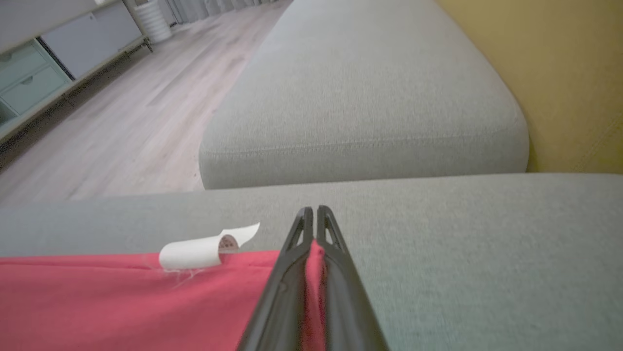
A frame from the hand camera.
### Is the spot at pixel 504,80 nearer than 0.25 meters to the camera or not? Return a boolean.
False

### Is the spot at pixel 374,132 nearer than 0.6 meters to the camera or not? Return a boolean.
True

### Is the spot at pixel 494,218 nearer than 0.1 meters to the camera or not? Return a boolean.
False

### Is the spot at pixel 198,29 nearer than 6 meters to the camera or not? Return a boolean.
True

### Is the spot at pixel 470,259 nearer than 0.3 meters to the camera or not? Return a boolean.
True

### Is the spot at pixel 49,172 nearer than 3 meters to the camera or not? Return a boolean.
True

